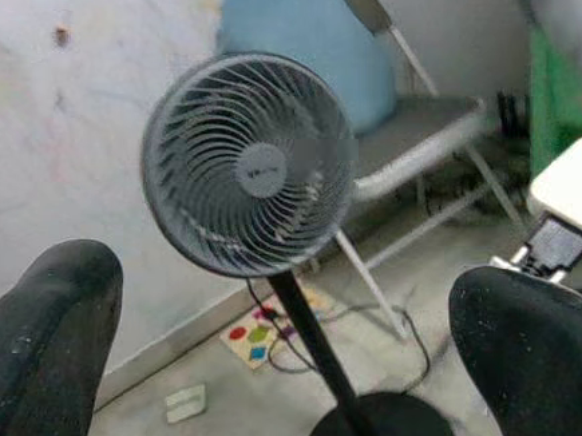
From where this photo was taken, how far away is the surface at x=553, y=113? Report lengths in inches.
41.5
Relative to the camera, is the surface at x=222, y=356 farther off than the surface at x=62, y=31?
Yep.
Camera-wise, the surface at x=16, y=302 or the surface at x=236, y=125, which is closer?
surface at x=16, y=302
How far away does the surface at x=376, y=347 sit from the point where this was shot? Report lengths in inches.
47.0
